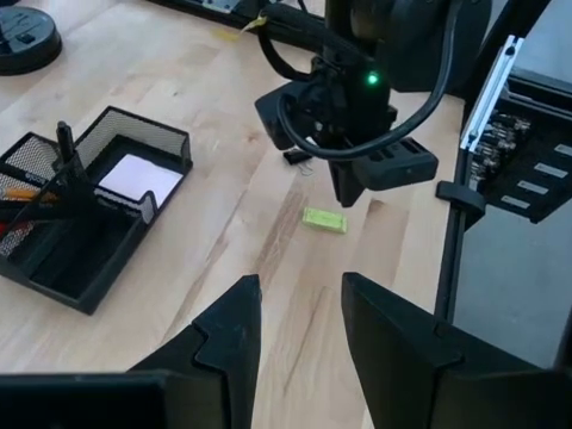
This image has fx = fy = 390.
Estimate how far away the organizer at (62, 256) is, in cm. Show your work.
True size ~ 21.2 cm
Edge pixels: (15, 280), (130, 113)
Apparent size = sqrt((130 - 15)**2 + (280 - 113)**2) = 203 px
Depth = focal length * true size / apparent size = 390 * 21.2 / 203 = 40.7 cm
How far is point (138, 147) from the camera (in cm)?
46.5
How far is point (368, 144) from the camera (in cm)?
26.2
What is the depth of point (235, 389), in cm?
6.5
